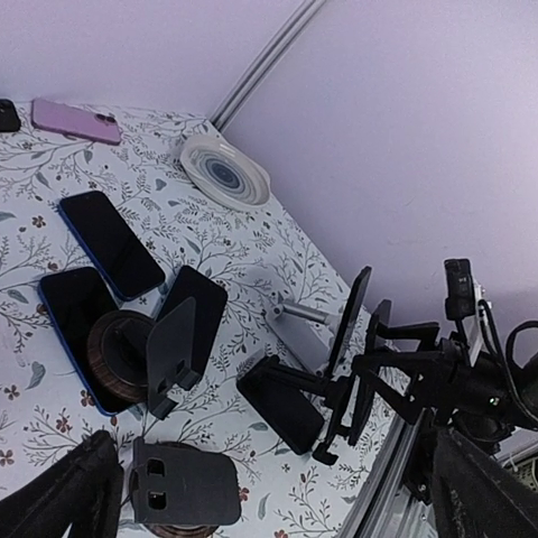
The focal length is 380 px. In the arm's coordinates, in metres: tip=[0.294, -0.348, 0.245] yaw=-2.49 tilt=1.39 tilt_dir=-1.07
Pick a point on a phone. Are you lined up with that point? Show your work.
Phone: at (111, 243)
Going straight down, the gripper lands at: (76, 528)
Error right in the image ≈ -0.060 m, after correcting for the viewing angle (in raw pixels, the point is right of the landing spot)
Error up in the image ≈ 0.287 m
Image right, in the arm's axes = (cos(yaw), sin(yaw)) = (cos(-2.49), sin(-2.49)) = (-0.795, -0.606)
Image up, in the arm's axes = (-sin(yaw), cos(yaw)) = (0.606, -0.795)
Move = error right × image right + error up × image up = -0.060 × (-0.795, -0.606) + 0.287 × (0.606, -0.795) = (0.222, -0.192) m
New position = tip + move = (0.294, -0.348) + (0.222, -0.192) = (0.516, -0.540) m
Length of the move = √(0.222² + (-0.192)²) = 0.294 m
Lined up (within 0.02 m)? 0.294 ≥ 0.02, so no
